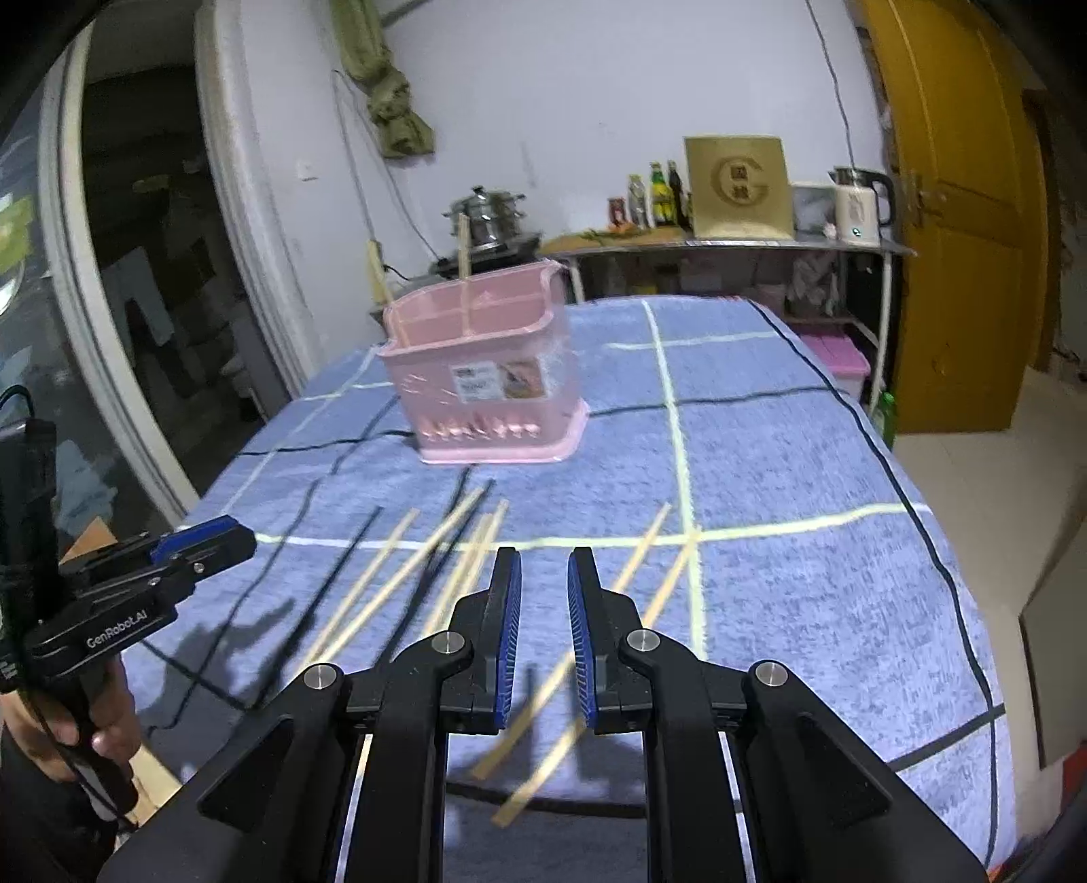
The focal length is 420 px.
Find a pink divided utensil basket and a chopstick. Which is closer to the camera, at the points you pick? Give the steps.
Pink divided utensil basket: pixel (481, 363), depth ≈ 29.7 cm
Chopstick: pixel (560, 672), depth ≈ 18.5 cm
Comparison: 18.5 < 29.7
Closer to the camera: chopstick
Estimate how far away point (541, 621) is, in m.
0.214
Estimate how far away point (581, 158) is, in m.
1.299
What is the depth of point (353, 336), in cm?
131.3
